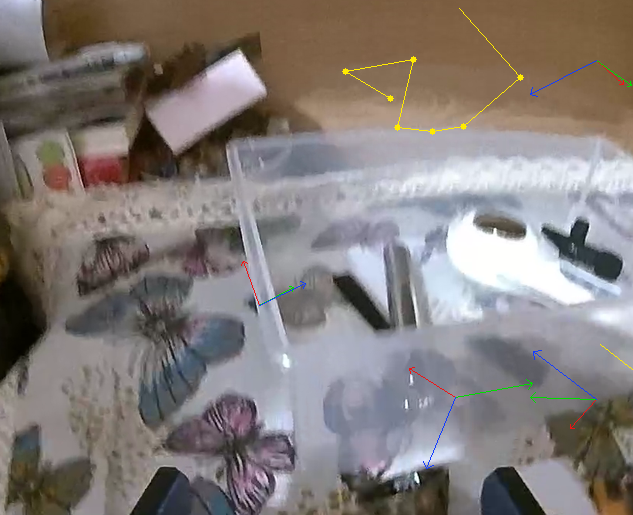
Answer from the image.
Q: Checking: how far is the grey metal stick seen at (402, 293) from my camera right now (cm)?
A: 23.8
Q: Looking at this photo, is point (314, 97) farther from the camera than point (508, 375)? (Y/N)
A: Y.
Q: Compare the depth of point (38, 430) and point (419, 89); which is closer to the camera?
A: point (38, 430)
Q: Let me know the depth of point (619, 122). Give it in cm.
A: 45.5
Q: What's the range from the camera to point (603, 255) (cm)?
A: 26.9
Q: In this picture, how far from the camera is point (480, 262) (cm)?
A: 24.0
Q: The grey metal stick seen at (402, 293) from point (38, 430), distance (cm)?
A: 19.1
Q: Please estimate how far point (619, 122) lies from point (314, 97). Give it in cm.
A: 35.8
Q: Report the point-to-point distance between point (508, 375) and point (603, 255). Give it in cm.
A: 17.5
